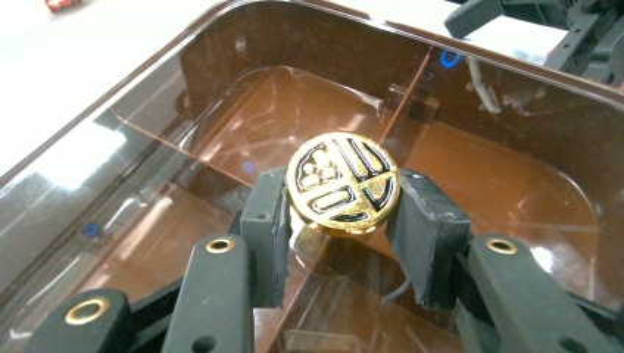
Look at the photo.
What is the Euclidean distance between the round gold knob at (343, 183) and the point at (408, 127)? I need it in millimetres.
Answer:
140
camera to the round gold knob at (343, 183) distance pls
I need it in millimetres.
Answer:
95
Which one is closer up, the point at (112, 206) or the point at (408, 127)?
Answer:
point at (112, 206)
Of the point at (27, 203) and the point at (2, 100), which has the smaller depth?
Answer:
point at (27, 203)
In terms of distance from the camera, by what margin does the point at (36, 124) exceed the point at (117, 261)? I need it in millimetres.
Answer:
56
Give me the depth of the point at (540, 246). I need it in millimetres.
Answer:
176
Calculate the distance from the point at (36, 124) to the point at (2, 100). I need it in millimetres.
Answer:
42
